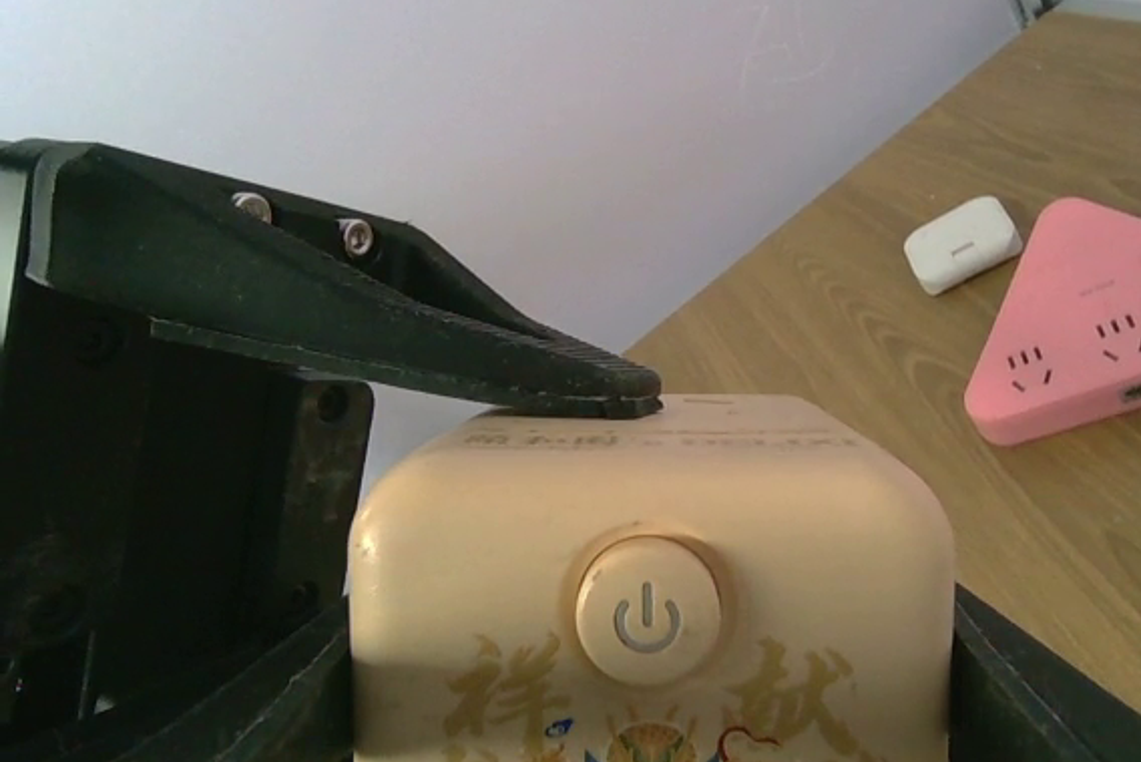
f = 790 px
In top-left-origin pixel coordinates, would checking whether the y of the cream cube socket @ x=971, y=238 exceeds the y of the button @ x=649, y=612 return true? no
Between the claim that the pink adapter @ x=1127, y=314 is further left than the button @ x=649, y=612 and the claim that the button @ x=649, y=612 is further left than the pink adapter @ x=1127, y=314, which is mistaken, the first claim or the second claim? the first claim
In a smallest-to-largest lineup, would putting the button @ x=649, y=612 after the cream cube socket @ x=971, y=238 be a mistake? yes
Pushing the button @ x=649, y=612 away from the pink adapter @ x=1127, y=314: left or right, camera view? left
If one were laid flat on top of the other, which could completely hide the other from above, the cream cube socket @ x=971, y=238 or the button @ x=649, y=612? the cream cube socket
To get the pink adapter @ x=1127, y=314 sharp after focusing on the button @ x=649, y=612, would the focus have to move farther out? yes
